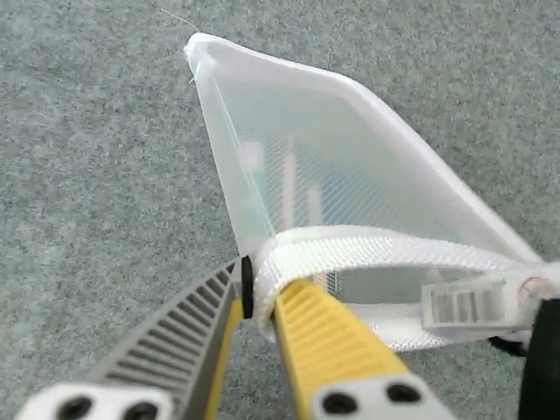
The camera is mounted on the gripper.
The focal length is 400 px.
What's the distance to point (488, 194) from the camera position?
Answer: 0.359 m, roughly.
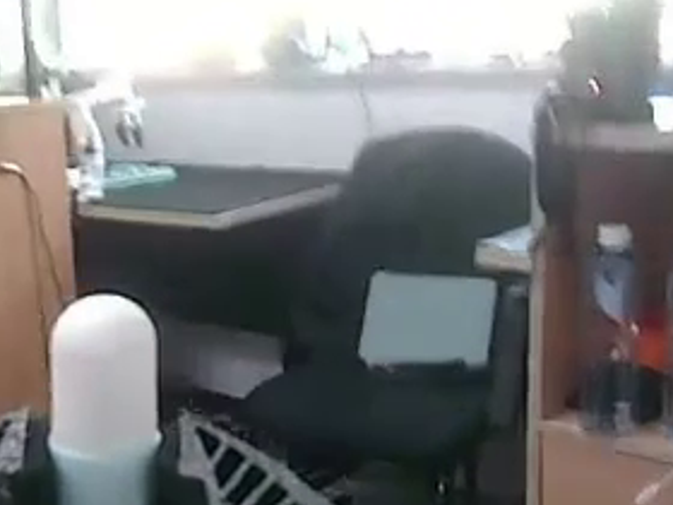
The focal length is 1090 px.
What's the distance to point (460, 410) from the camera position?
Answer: 1.659 m, roughly.
